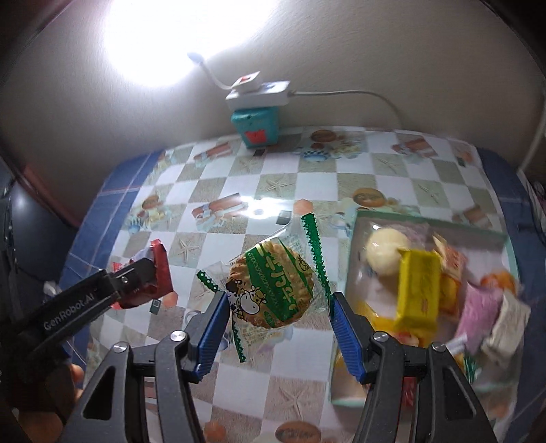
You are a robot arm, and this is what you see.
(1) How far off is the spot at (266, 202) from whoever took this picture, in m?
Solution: approximately 0.322 m
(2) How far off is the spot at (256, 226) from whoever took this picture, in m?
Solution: approximately 0.305 m
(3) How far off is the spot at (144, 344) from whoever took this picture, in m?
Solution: approximately 0.245 m
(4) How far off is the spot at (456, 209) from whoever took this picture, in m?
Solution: approximately 0.246 m
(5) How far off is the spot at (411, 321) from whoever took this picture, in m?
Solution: approximately 0.157 m
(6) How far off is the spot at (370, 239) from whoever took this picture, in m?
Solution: approximately 0.232 m
